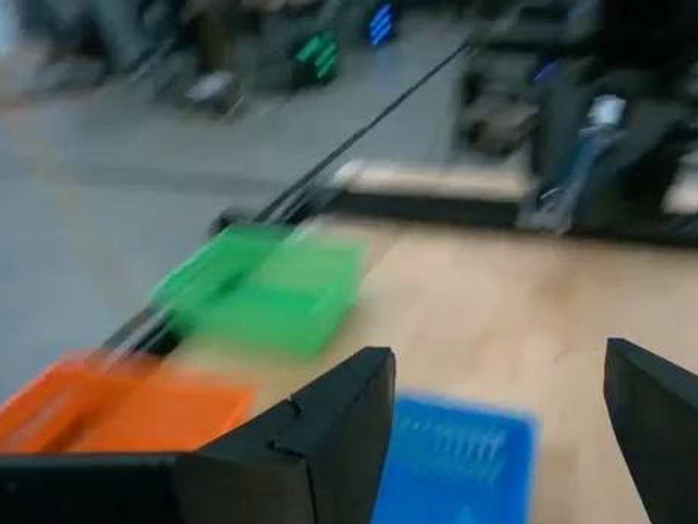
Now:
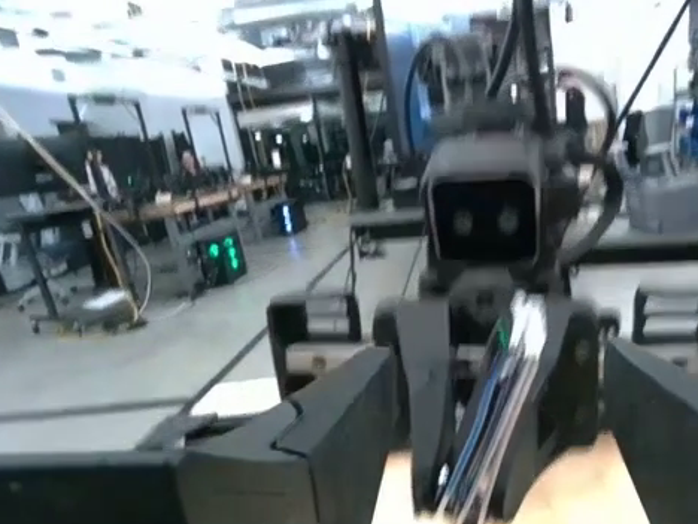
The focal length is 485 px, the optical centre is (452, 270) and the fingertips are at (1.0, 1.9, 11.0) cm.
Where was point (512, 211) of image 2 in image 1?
[664, 25]
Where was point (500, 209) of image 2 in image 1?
[655, 22]
